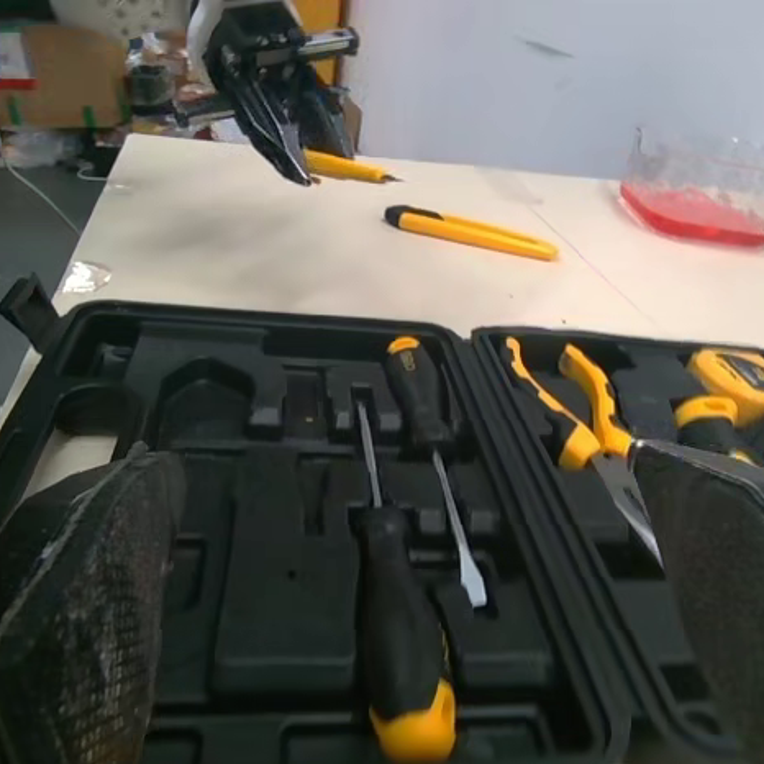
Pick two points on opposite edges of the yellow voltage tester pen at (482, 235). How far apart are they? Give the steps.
True size ≈ 14.8 cm
Opposite edges: (385, 213), (556, 252)
Size in the image = √((556 - 385)² + (252 - 213)²) = 175 px
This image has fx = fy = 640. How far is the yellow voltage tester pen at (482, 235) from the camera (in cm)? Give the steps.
Depth = focal length × true size / size in the image = 640 × 14.8 / 175 = 54.1 cm
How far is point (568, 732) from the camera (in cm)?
17.6
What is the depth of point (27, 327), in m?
0.277
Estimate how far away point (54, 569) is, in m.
0.061
